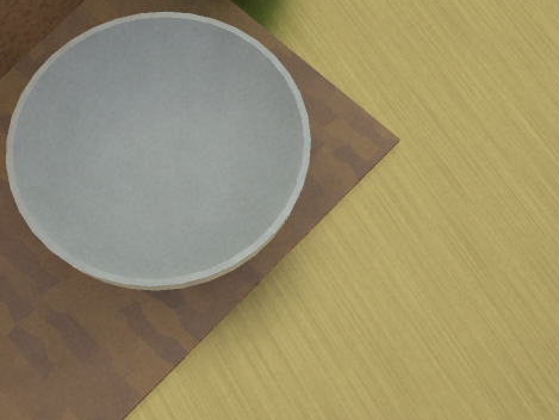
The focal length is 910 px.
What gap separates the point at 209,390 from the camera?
16.33 inches

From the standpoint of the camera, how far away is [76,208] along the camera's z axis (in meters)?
0.429

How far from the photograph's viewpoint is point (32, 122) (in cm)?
41.3

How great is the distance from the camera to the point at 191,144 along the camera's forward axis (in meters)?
0.453

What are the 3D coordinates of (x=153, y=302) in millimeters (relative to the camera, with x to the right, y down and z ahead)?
(-59, 43, 427)

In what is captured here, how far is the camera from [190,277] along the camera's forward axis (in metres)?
0.374

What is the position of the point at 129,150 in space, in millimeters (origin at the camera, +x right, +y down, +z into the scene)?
(-75, -29, 450)

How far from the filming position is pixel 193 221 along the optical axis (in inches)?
17.23

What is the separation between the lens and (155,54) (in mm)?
439

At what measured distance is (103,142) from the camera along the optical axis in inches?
17.59

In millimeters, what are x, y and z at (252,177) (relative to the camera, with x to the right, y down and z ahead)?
(-13, -16, 441)

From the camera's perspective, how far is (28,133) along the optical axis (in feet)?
1.345
